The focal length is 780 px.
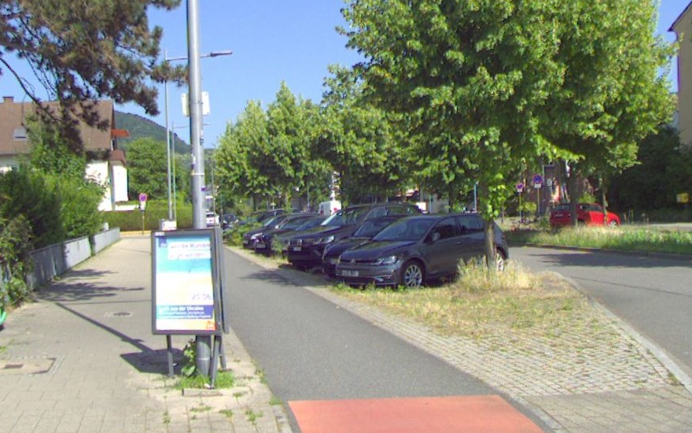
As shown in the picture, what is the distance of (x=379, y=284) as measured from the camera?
602 inches

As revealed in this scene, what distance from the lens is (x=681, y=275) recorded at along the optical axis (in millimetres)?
16041

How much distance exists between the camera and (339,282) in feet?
53.4

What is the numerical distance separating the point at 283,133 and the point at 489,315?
2424 centimetres

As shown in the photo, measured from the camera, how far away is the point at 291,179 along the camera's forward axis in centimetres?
3595

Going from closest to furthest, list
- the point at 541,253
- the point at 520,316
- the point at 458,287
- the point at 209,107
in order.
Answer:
the point at 209,107, the point at 520,316, the point at 458,287, the point at 541,253

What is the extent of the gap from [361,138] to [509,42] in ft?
38.5

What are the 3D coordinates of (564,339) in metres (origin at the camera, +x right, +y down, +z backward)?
(2.42, 1.33, -9.18)

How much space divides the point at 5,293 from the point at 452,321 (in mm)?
6741

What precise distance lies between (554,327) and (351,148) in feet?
48.5

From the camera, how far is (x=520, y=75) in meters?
12.8

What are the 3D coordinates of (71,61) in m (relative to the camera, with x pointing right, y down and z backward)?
(-4.52, -2.47, -12.42)

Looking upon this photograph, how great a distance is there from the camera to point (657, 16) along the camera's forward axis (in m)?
26.1

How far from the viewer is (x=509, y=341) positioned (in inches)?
362

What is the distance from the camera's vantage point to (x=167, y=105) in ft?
92.6

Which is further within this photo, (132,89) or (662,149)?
(662,149)

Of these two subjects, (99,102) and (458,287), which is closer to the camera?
(99,102)

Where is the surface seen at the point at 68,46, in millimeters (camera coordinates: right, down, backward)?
(-4467, -2650, -12104)

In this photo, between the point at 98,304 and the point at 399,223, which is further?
the point at 399,223

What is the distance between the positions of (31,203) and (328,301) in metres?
9.08

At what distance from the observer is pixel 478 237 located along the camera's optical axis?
55.1 feet

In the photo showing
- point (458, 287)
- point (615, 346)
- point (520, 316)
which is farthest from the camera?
point (458, 287)

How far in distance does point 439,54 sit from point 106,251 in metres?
21.3
